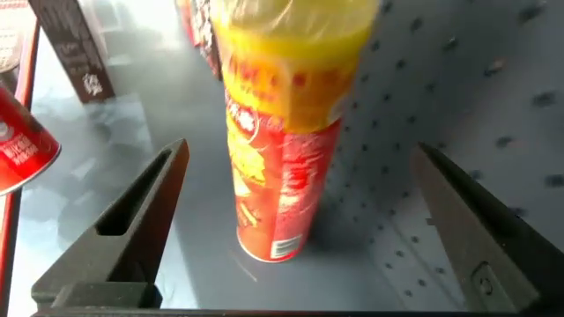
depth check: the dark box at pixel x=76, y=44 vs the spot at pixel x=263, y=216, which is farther the dark box at pixel x=76, y=44
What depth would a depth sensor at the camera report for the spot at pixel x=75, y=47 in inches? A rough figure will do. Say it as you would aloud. thirteen inches
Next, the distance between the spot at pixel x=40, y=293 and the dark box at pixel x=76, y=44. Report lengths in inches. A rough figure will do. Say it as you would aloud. fourteen inches
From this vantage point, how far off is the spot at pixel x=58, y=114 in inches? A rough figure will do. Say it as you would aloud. fifteen inches
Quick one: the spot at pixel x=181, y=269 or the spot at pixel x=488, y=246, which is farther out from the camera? the spot at pixel x=181, y=269
